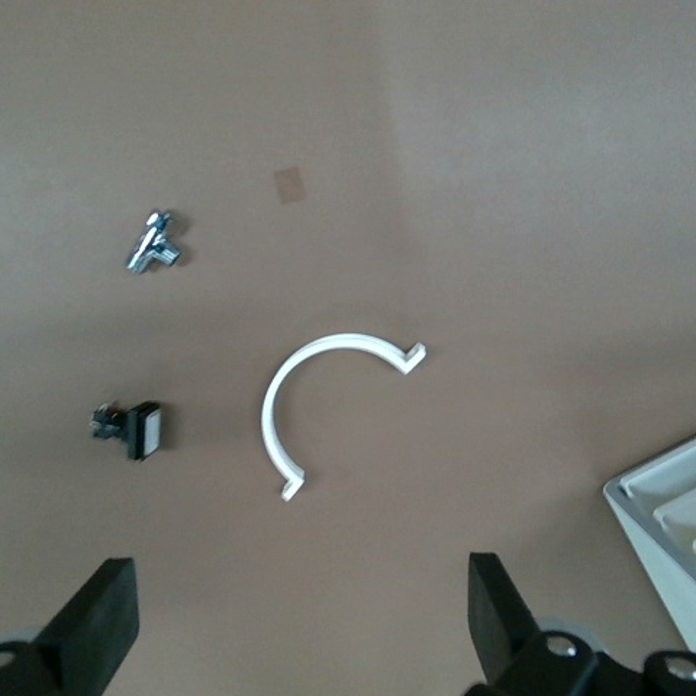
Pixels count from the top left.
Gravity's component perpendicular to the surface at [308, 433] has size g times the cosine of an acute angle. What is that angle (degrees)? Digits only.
0
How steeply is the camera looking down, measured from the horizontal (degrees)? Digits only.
78
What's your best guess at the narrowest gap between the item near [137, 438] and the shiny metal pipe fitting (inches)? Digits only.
5
